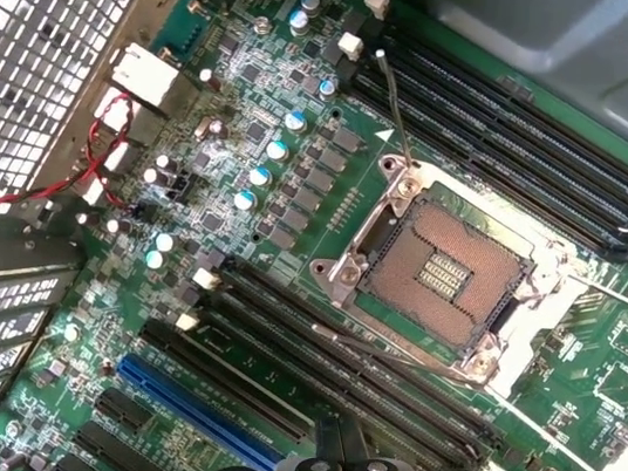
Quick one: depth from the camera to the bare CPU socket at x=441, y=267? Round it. That's 8 inches.
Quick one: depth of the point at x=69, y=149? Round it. That's 8 inches.
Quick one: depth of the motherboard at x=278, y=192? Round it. That's 8 inches.
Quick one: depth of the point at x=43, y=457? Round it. That's 9 inches.
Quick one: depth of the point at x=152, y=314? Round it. That's 9 inches.
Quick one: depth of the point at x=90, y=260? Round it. That's 9 inches.
